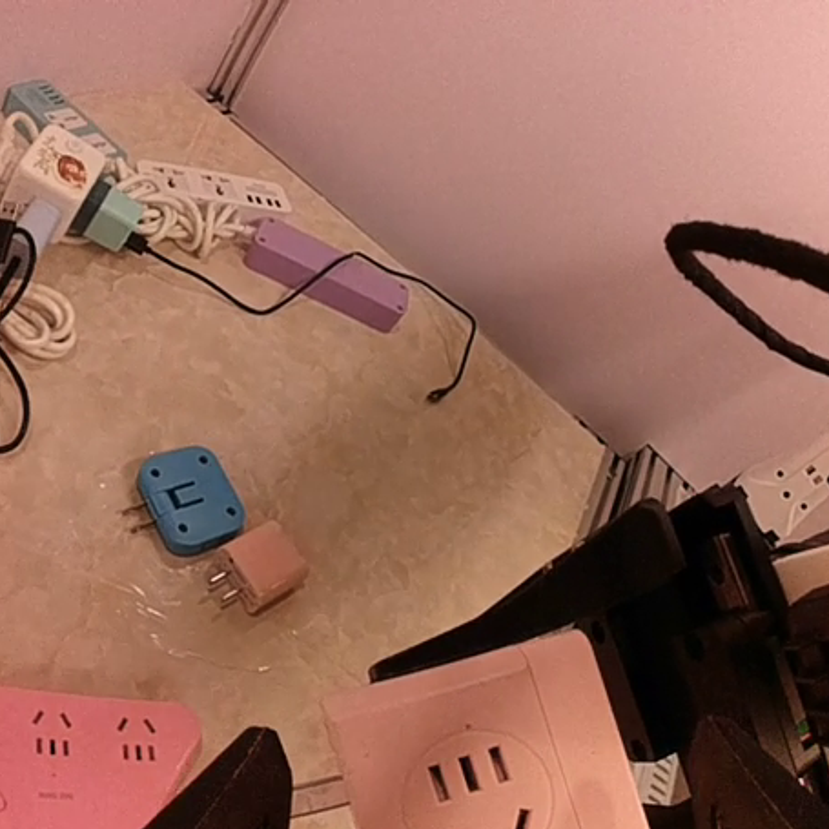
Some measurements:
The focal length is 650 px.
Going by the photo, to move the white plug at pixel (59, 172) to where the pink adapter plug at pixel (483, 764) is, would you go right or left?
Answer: right
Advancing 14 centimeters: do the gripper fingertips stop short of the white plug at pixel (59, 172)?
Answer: Yep.
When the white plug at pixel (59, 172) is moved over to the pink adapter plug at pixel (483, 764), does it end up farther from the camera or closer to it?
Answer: closer
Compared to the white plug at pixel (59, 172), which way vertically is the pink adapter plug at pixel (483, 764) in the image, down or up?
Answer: down
